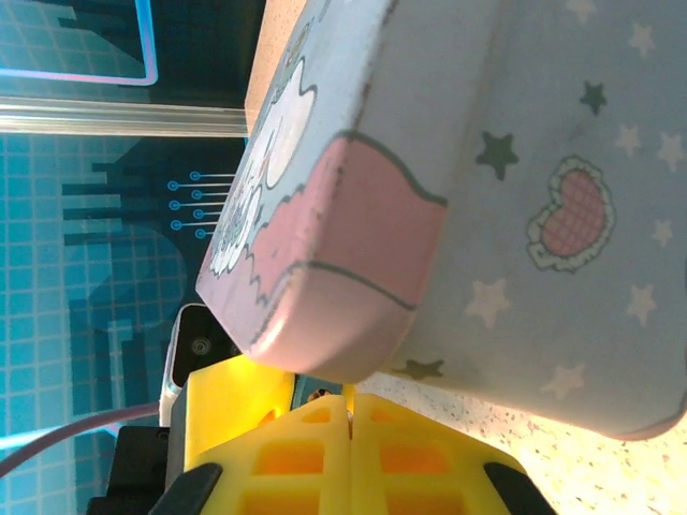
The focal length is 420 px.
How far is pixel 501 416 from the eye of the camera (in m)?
0.182

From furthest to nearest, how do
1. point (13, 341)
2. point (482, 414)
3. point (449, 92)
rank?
point (13, 341) > point (482, 414) > point (449, 92)

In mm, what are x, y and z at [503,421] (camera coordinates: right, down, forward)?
(69, 69, 180)

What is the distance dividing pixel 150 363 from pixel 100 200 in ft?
0.935

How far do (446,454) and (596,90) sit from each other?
0.206 ft

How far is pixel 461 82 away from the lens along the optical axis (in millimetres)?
57

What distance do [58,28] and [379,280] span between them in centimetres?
69.9

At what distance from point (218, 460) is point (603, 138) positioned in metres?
0.080

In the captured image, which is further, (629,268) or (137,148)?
(137,148)

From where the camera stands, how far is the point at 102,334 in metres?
0.656

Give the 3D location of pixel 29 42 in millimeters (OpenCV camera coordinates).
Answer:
(-427, -297, 564)

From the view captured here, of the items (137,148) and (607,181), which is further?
(137,148)

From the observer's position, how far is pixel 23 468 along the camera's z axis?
0.585m

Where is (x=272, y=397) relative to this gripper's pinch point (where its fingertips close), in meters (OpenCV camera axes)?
(-0.020, 0.001, 0.016)

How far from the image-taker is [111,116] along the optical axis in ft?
2.330

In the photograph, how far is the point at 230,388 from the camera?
0.384 ft

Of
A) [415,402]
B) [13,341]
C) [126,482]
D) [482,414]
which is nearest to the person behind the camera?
[126,482]

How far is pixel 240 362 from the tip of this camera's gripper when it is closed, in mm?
43

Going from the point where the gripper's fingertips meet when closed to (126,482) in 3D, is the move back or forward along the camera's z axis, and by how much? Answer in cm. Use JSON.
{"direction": "forward", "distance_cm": 5.6}

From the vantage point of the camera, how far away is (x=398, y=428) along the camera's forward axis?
0.244ft

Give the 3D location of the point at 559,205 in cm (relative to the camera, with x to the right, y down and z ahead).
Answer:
(3.4, -0.9, 6.6)

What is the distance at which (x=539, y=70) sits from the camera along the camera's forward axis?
0.062 m

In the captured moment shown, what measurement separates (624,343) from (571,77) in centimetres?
4.7

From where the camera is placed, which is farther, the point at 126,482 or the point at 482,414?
the point at 482,414

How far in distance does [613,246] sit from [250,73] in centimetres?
72.6

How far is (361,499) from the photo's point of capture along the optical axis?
0.055 metres

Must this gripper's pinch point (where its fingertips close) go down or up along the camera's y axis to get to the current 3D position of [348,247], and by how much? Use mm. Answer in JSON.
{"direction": "up", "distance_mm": 36}
